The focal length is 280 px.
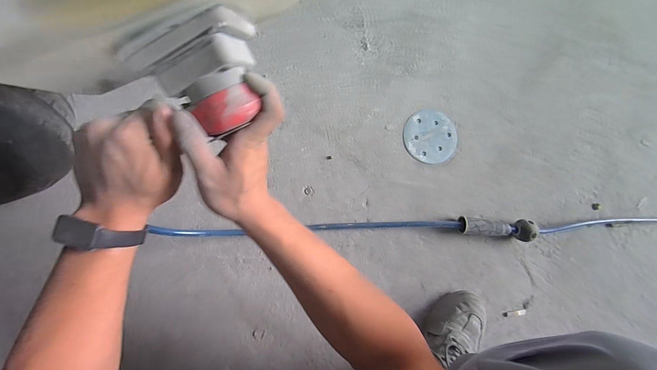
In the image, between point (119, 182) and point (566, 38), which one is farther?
point (566, 38)

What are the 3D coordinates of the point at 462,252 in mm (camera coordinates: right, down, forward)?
(283, 144, 592)

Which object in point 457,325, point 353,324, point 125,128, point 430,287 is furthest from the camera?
point 430,287

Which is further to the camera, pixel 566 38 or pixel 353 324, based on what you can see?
pixel 566 38

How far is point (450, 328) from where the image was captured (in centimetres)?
52.0

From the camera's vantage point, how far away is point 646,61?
669mm

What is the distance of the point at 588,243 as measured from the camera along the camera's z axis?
618 mm

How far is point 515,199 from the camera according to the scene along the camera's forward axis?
611mm

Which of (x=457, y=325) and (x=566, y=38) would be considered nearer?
(x=457, y=325)

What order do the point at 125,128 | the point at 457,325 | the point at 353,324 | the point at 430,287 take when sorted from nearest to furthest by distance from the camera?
the point at 125,128, the point at 353,324, the point at 457,325, the point at 430,287

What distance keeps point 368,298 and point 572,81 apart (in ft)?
2.353

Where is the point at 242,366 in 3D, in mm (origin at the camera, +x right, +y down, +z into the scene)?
(-161, 339, 521)

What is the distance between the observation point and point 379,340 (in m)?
0.295

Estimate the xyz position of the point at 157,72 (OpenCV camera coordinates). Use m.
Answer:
(-0.144, -0.095, 0.236)

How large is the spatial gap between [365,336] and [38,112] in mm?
437

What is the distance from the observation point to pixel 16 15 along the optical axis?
15.6 cm

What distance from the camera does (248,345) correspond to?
525 millimetres

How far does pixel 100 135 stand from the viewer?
23.1 centimetres

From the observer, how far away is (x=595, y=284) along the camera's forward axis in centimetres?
61.8

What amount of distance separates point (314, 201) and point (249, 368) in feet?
1.099

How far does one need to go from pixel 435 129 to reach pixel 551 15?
40.4 centimetres

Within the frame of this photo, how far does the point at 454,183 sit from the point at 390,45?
1.097 feet

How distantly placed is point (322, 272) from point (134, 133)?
0.719 ft
